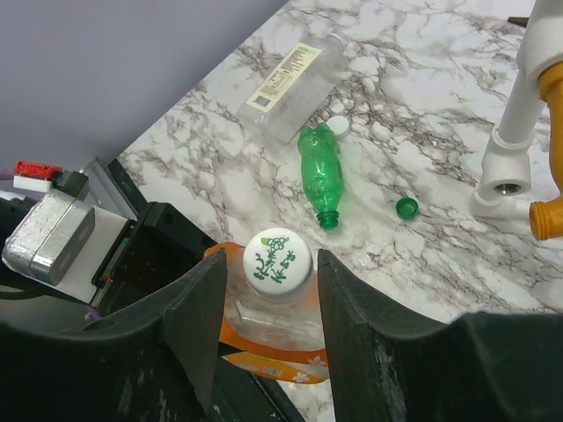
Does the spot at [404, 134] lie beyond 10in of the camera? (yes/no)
Yes
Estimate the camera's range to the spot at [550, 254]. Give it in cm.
Roughly 41.4cm.
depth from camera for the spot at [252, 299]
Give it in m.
Maybe 0.178m.
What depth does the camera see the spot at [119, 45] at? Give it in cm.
61.9cm from the camera.
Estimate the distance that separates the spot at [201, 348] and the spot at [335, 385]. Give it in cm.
My estimate is 4.0cm.
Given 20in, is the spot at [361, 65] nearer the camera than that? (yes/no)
No
